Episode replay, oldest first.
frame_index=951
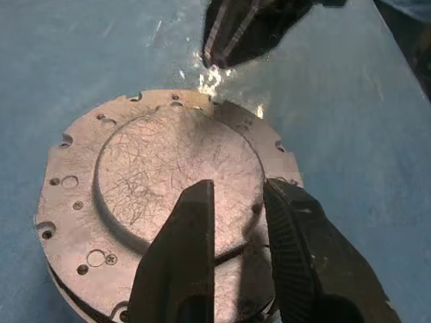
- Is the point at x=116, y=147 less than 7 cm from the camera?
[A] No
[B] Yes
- [A] No
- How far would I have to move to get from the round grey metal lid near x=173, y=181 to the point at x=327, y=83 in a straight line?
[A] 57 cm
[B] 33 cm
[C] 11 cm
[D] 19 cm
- [D] 19 cm
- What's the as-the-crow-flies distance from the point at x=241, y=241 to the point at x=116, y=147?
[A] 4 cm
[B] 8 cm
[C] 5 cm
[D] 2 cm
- [C] 5 cm
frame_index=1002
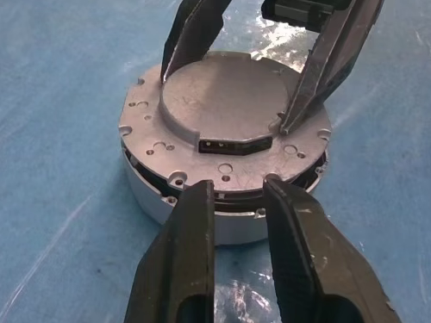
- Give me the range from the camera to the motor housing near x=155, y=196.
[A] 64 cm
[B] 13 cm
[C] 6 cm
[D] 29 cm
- [B] 13 cm
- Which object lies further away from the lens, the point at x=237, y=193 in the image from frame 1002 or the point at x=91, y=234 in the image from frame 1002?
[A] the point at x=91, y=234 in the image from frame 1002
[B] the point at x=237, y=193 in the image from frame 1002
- [A] the point at x=91, y=234 in the image from frame 1002
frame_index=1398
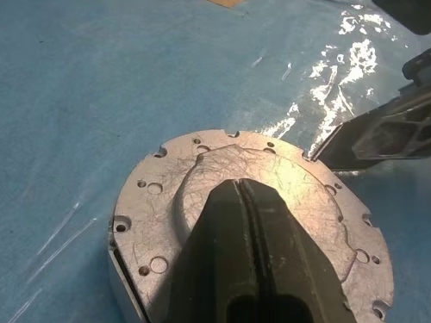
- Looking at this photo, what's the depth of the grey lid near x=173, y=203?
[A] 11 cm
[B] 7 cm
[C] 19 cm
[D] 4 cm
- [A] 11 cm
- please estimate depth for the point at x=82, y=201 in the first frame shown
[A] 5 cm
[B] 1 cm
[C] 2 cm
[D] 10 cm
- [D] 10 cm
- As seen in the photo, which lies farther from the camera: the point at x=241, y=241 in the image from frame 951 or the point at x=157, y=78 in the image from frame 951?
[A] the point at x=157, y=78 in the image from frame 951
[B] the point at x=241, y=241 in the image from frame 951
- [A] the point at x=157, y=78 in the image from frame 951
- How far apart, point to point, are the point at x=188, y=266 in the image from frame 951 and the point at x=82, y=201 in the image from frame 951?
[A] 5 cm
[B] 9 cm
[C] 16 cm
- [A] 5 cm
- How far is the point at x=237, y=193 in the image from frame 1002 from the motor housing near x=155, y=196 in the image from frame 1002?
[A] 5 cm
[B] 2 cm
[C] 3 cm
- [C] 3 cm
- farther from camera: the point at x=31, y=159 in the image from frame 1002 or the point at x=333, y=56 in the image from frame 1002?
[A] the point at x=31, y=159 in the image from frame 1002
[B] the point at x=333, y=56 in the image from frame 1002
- [A] the point at x=31, y=159 in the image from frame 1002
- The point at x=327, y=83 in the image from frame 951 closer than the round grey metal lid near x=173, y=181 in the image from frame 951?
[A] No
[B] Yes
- [A] No
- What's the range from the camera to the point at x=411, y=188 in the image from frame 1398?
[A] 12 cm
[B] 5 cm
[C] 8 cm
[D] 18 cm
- [D] 18 cm
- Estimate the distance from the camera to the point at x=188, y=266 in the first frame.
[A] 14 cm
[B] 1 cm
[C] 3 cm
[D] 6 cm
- [D] 6 cm
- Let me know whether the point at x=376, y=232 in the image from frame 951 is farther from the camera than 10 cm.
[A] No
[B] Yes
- [B] Yes
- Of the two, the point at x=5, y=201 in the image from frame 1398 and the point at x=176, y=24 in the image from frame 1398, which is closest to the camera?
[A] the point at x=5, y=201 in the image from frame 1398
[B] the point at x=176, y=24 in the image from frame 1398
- [A] the point at x=5, y=201 in the image from frame 1398
